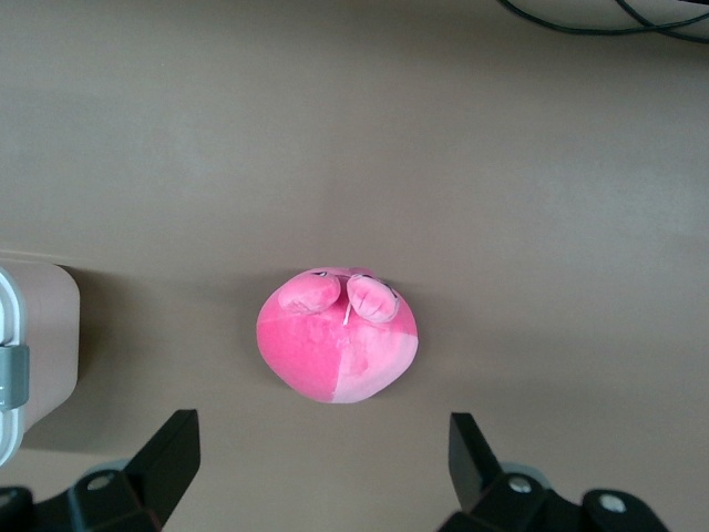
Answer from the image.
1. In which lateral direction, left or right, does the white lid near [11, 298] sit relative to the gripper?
left
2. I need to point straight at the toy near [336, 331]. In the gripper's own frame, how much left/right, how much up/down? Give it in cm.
0.8 cm to the left, then 3.6 cm down
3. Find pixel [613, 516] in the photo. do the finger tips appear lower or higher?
higher
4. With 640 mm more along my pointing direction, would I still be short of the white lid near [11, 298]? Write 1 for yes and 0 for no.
0
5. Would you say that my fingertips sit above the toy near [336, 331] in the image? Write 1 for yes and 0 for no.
0
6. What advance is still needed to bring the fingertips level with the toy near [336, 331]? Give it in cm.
26.7 cm
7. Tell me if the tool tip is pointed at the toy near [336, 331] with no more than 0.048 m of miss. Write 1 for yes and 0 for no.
1
